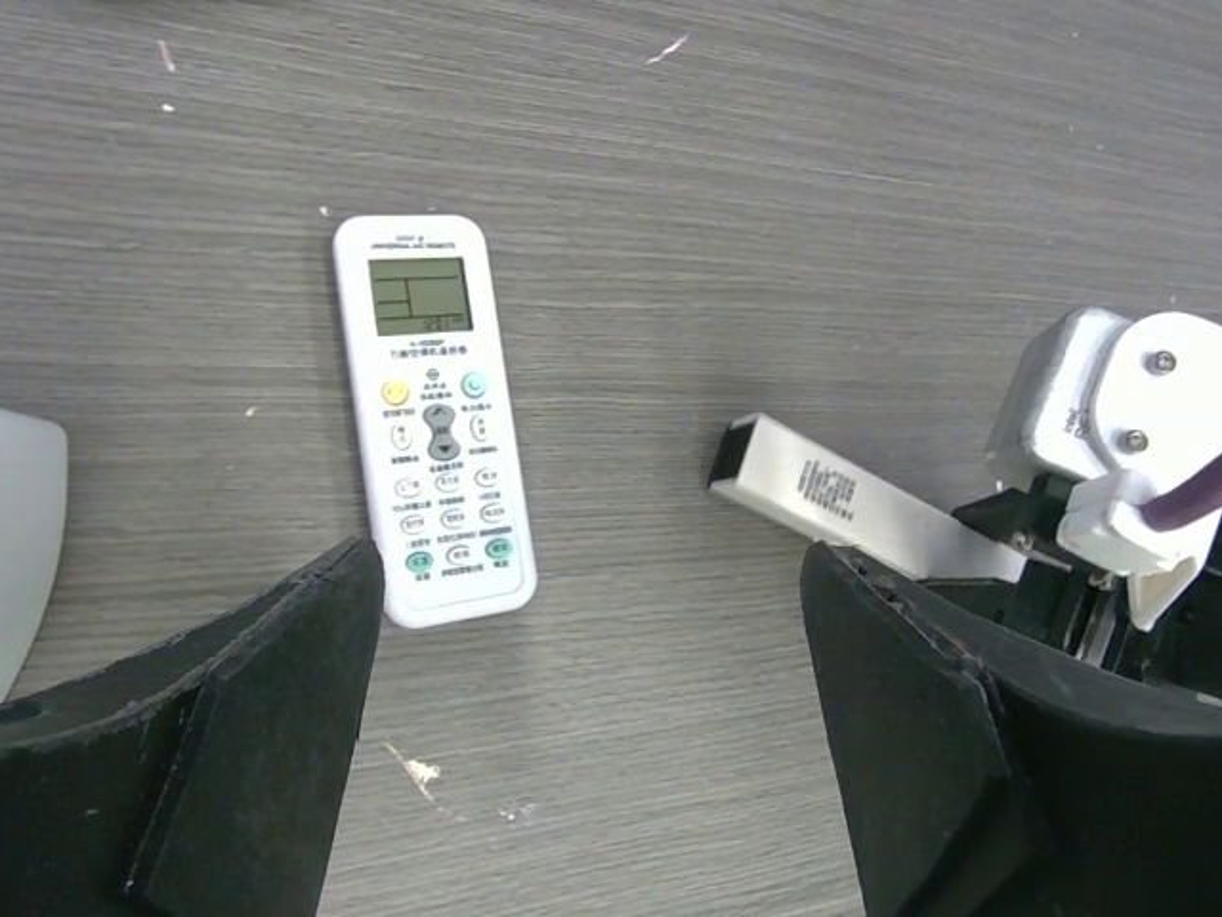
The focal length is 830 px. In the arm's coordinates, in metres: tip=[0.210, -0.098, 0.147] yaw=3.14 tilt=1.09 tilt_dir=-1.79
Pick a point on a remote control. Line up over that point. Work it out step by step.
Remote control: at (445, 495)
Going straight down, the gripper lands at: (468, 581)
Error right in the image ≈ -0.008 m
Error up in the image ≈ 0.027 m
Image right, in the arm's axes = (cos(yaw), sin(yaw)) = (cos(3.14), sin(3.14)) = (-1.000, 0.002)
Image up, in the arm's axes = (-sin(yaw), cos(yaw)) = (-0.002, -1.000)
Move = error right × image right + error up × image up = -0.008 × (-1.000, 0.002) + 0.027 × (-0.002, -1.000) = (0.008, -0.027) m
Goal = tip + move = (0.210, -0.098) + (0.008, -0.027) = (0.218, -0.125) m
Length of the move = √(0.008² + (-0.027)²) = 0.028 m
Lined up to begin with (within 0.02 m)? 0.028 ≥ 0.02, so no
